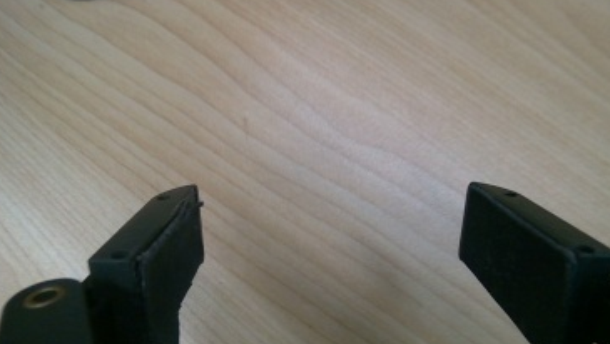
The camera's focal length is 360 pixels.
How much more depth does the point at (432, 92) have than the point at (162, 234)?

Approximately 8.1 cm.

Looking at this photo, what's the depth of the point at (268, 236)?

That's 13.0 cm.

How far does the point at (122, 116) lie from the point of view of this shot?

Depth: 14.2 cm.

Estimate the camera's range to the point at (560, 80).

Approximately 15.7 cm.

